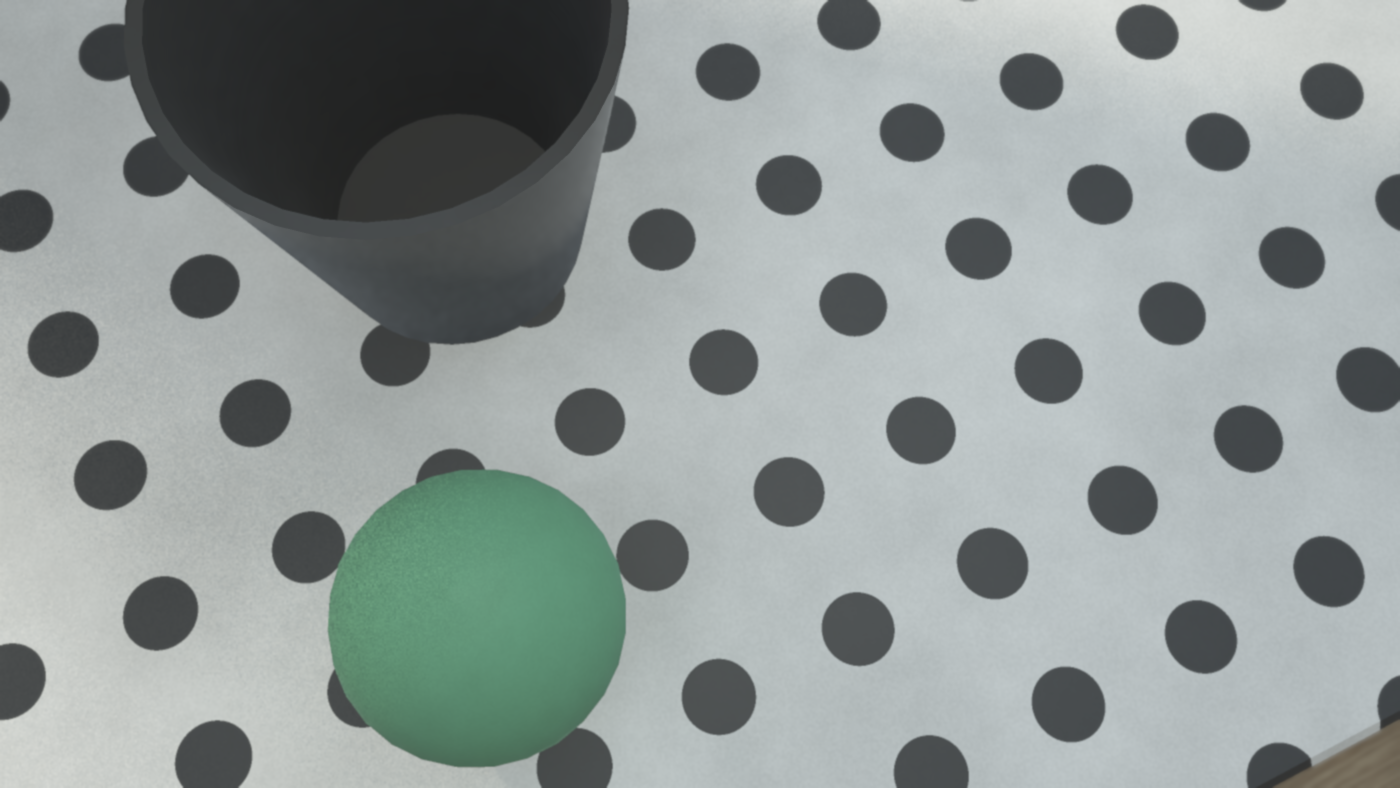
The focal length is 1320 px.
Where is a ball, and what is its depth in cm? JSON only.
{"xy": [477, 618], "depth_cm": 22.8}
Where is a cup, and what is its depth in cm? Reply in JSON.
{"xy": [394, 140], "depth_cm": 31.1}
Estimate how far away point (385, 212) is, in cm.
30.6
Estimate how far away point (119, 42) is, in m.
0.321
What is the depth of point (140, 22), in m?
0.222
